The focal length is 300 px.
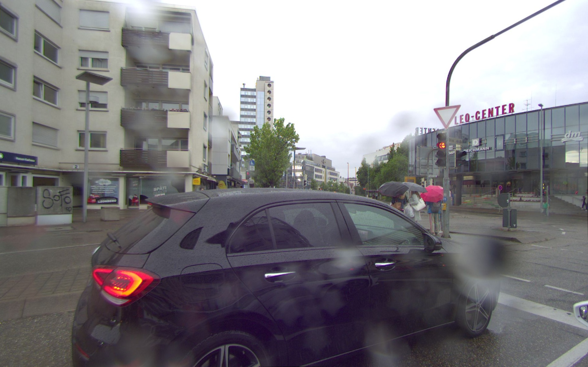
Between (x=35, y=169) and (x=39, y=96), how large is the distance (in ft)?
15.2

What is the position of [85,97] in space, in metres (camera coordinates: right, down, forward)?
(-9.05, -3.65, 12.93)

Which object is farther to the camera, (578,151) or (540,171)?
(540,171)

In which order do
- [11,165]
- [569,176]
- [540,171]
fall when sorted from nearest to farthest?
[11,165]
[569,176]
[540,171]

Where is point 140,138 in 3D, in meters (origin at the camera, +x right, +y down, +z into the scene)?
(-12.25, -3.56, 23.68)

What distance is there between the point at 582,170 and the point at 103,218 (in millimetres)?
50068

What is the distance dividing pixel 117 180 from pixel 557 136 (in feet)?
149

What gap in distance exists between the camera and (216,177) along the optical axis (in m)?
28.7

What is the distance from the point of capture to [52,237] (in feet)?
40.0

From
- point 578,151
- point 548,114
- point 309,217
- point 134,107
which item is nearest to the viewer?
point 309,217

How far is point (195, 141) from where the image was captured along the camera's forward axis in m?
24.1

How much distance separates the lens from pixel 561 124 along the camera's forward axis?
34.9 m

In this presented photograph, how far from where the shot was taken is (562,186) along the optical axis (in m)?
38.7

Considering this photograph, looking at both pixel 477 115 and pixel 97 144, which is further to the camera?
pixel 97 144

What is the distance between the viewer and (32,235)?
11.7 metres

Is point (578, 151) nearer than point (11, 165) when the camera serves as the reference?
No

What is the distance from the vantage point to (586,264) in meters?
6.28

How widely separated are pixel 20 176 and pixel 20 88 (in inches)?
196

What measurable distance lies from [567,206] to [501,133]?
11270 mm

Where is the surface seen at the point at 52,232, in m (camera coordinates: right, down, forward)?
(-9.85, 1.81, 12.18)

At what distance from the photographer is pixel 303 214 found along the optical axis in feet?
10.1

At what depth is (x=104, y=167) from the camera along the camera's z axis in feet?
70.7

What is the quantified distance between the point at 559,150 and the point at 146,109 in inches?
1708
